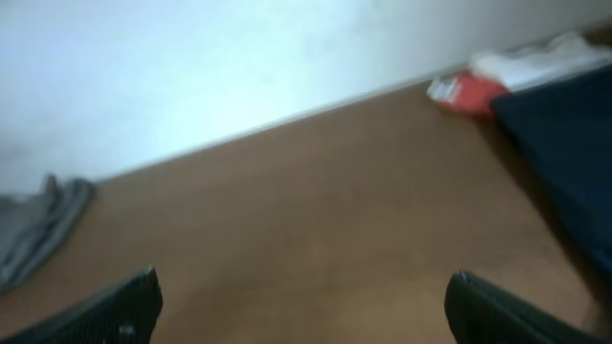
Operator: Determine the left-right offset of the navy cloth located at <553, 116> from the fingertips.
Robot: 302 mm to the right
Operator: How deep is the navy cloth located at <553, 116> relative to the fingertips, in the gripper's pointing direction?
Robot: 298 mm
